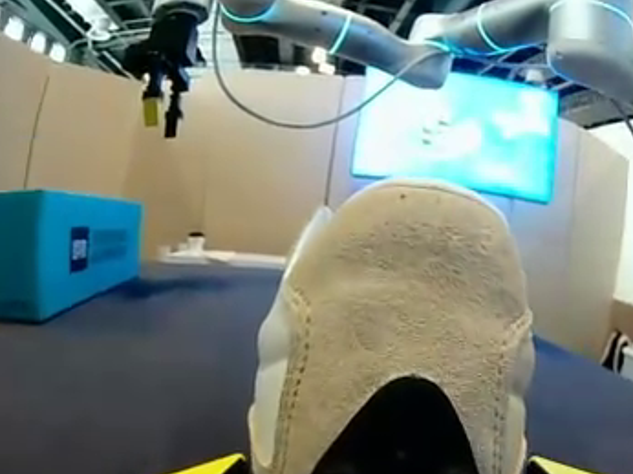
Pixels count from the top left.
distance camera the spot at (300, 191)
(Unit: m) A rough figure will do. Number only. 2.4
Depth of the spot at (566, 161) from the viewer, in m? A rough figure will do. Number only. 2.2
If I'm looking through this camera, how far away is the spot at (224, 125), in m? A rough figure will do. Number only. 2.4
What distance is there between the spot at (300, 191) and the spot at (579, 46), in m? A rough figure will do. Number only. 2.1
What's the camera-distance offset of the spot at (264, 237) beyond the spot at (579, 46), in m? A rough figure will do. Number only. 2.0
